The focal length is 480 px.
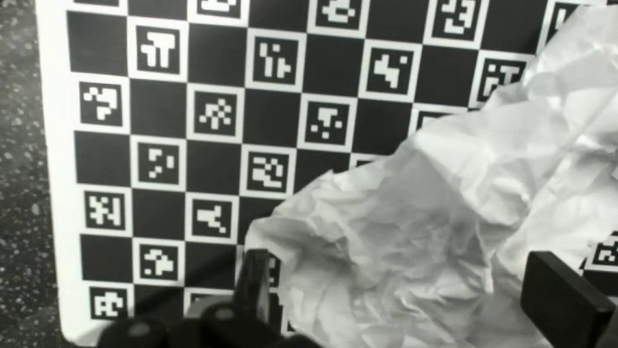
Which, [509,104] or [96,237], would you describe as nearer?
[509,104]

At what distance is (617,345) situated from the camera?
0.094m

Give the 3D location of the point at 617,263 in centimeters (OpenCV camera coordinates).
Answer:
(12.5, 3.7, 19.2)

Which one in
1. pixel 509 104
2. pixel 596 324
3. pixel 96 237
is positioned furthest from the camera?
pixel 96 237

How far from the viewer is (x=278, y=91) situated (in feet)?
0.559

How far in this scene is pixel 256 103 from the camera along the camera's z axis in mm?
171

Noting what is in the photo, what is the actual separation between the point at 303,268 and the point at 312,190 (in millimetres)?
30

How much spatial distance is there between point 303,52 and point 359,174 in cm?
4.7

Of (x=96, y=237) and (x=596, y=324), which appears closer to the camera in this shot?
(x=596, y=324)

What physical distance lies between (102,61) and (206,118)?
4.0 centimetres

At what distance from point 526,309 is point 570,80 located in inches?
3.00

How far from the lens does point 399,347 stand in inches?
6.74

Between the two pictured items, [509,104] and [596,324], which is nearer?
[596,324]

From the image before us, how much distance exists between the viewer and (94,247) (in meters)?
0.183

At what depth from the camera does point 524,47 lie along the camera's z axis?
169mm

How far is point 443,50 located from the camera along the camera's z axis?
6.64 inches

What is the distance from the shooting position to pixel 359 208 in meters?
0.169

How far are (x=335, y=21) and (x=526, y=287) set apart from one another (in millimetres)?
109

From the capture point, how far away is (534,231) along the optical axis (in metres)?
0.171

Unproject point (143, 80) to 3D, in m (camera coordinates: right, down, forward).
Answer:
(-0.057, -0.032, 0.167)

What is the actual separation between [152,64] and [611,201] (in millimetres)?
171

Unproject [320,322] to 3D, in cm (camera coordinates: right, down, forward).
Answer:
(0.4, 5.6, 17.7)

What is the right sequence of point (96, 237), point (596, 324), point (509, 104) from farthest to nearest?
point (96, 237), point (509, 104), point (596, 324)
